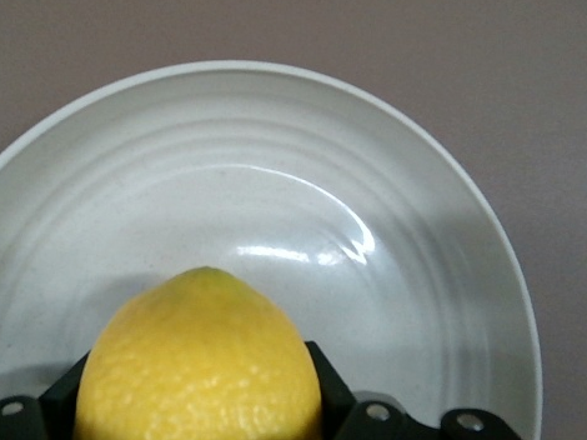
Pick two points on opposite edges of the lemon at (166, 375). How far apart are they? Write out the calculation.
Actual size ≈ 5.5 cm
Endpoints: (83, 375), (316, 375)
Size in pixels = 316 − 83 = 233 px
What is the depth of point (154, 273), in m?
0.16
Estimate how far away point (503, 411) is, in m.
0.16
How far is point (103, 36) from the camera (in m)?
0.17
